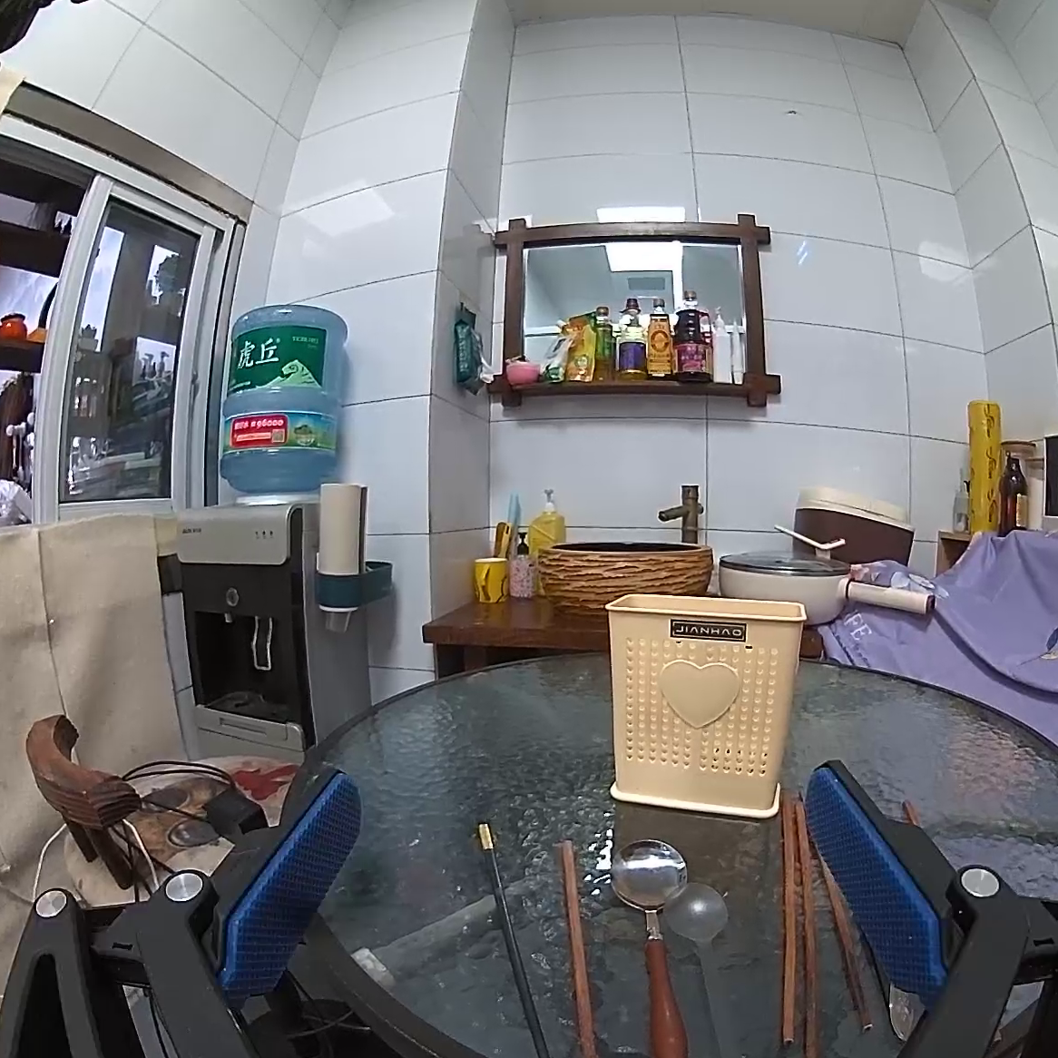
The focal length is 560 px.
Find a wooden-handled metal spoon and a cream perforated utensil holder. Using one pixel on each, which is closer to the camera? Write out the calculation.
Wooden-handled metal spoon: pixel (653, 923), depth ≈ 27.4 cm
Cream perforated utensil holder: pixel (706, 707), depth ≈ 38.3 cm
Comparison: 27.4 < 38.3
Closer: wooden-handled metal spoon
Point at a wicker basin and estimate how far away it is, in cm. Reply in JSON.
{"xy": [628, 573], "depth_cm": 105.7}
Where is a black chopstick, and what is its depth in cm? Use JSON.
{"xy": [517, 960], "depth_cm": 24.5}
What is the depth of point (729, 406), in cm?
138.0
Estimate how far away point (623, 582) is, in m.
1.061
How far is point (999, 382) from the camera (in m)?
1.172
